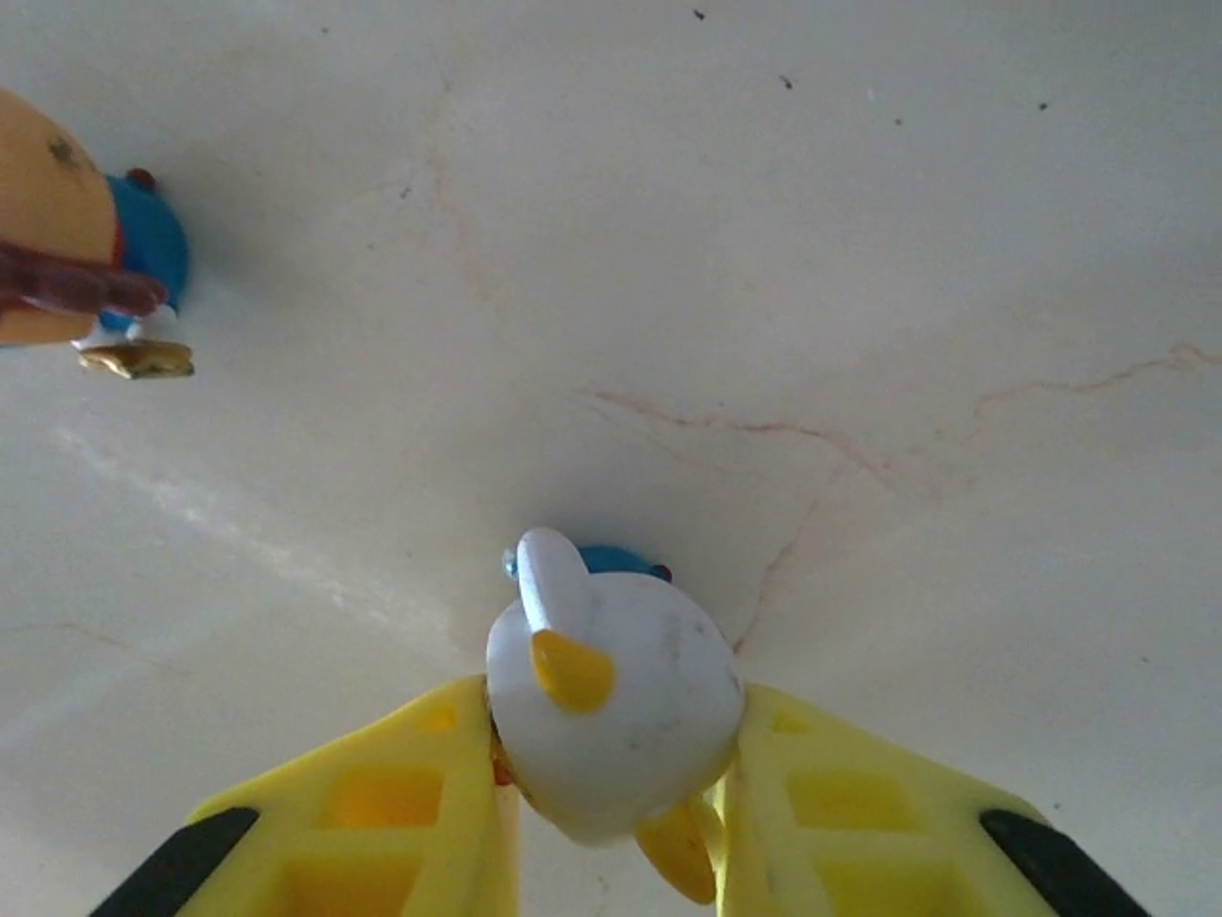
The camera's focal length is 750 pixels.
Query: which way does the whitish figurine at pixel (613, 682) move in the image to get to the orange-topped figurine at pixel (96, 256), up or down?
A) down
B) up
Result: B
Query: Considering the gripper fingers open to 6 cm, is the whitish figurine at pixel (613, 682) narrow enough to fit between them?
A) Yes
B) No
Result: A
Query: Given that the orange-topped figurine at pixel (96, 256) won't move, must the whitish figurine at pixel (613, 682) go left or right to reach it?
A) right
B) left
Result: B
